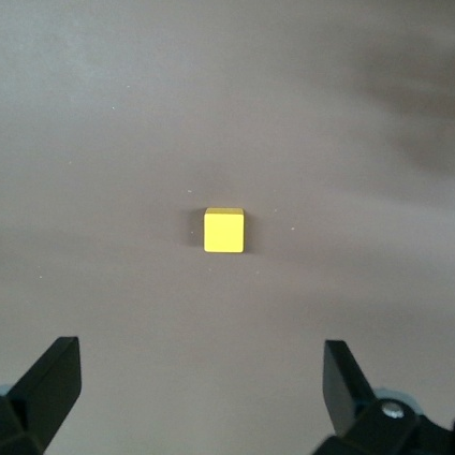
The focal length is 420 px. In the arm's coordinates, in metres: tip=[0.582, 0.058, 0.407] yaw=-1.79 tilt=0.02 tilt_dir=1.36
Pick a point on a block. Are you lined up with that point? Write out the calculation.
Block: at (223, 231)
Where the gripper would land: (227, 211)
Error right in the image ≈ -0.005 m
Error up in the image ≈ -0.023 m
Image right, in the arm's axes = (cos(yaw), sin(yaw)) = (cos(-1.79), sin(-1.79)) = (-0.217, -0.976)
Image up, in the arm's axes = (-sin(yaw), cos(yaw)) = (0.976, -0.217)
Move = error right · image right + error up · image up = -0.005 · (-0.217, -0.976) + (-0.023) · (0.976, -0.217) = (-0.021, 0.010) m
New position = tip + move = (0.582, 0.058) + (-0.021, 0.010) = (0.561, 0.068) m
Length of the move = √((-0.021)² + 0.010²) = 0.023 m
Lined up (within 0.02 m)? 0.023 ≥ 0.02, so no
